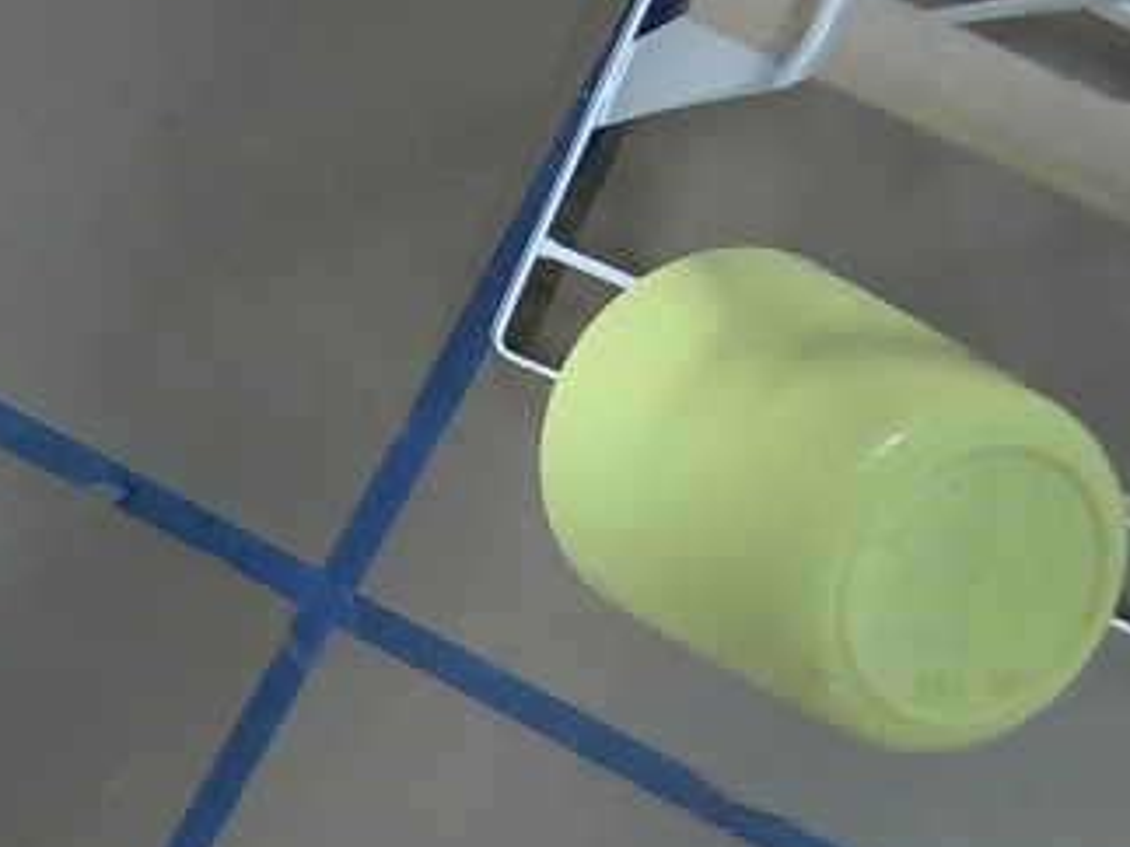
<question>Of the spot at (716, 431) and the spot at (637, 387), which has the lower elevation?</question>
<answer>The spot at (637, 387)</answer>
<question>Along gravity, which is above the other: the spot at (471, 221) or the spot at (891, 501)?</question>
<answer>The spot at (891, 501)</answer>
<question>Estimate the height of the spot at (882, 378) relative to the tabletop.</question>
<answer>Approximately 14 cm</answer>
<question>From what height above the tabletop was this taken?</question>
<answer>Approximately 39 cm</answer>
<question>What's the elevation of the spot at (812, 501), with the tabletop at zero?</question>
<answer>Approximately 15 cm</answer>
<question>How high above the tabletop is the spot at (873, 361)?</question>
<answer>Approximately 14 cm</answer>
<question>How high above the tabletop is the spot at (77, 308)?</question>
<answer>Approximately 0 cm</answer>
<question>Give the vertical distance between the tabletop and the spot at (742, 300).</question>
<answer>Approximately 11 cm</answer>
